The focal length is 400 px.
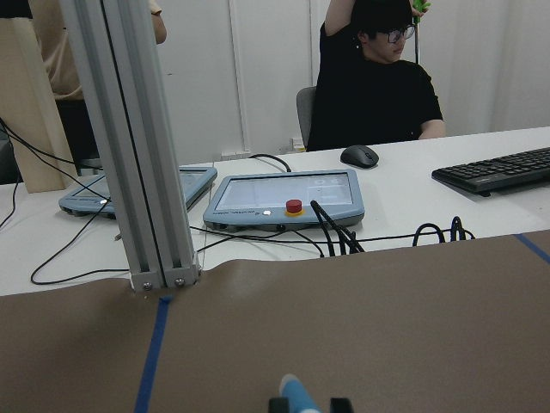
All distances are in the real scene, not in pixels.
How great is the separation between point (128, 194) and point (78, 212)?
552mm

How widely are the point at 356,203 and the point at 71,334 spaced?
50.7 cm

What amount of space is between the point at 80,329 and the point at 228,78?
6.626ft

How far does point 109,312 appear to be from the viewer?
15.34 inches

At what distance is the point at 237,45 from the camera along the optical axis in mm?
2143

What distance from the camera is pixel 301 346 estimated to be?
33.5 cm

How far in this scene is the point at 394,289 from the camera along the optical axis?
0.394 metres

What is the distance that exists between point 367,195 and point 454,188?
0.185 meters

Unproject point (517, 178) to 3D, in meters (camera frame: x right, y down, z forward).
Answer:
(0.488, -0.053, 0.796)

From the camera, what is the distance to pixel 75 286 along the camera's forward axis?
0.430 metres

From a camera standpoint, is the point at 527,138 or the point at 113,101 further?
the point at 527,138

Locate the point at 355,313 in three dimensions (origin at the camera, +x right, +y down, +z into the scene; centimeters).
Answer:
(7.4, 10.0, 36.6)

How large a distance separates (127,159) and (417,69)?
139.4 cm

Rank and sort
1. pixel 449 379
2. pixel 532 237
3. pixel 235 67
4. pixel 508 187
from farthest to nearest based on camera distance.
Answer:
pixel 235 67 > pixel 508 187 > pixel 532 237 > pixel 449 379

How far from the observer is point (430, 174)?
0.915 m

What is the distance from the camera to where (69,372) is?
326 mm

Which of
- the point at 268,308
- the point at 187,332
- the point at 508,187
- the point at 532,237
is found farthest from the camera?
the point at 508,187

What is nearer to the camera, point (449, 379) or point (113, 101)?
point (449, 379)

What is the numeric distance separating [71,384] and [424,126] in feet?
4.648

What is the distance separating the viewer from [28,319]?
0.390 metres

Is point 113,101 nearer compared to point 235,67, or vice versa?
point 113,101

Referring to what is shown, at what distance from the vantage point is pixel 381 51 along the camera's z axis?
143.6 centimetres

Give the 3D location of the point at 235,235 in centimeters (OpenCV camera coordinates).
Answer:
(-7.3, 5.5, 72.1)
